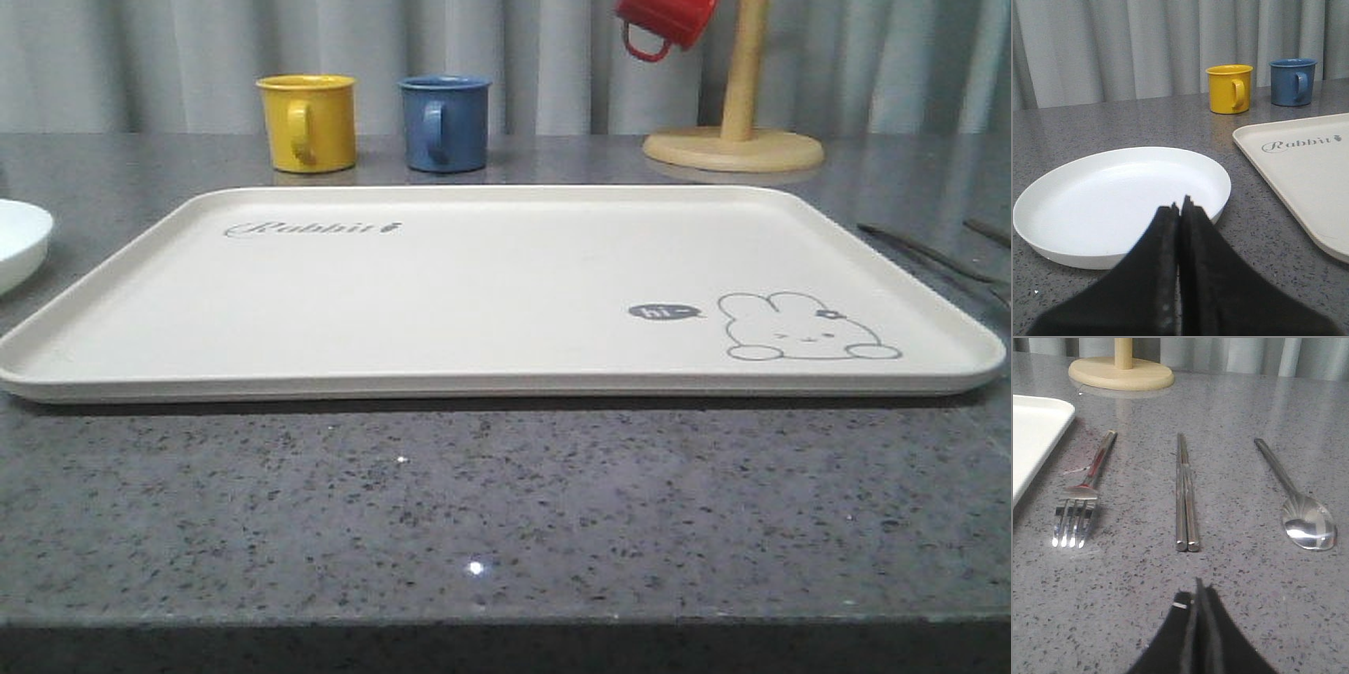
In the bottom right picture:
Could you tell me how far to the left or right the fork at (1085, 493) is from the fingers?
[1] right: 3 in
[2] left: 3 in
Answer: 2
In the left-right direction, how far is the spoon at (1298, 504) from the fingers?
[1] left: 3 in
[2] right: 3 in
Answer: 2
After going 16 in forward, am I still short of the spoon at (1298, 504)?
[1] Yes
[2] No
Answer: 2
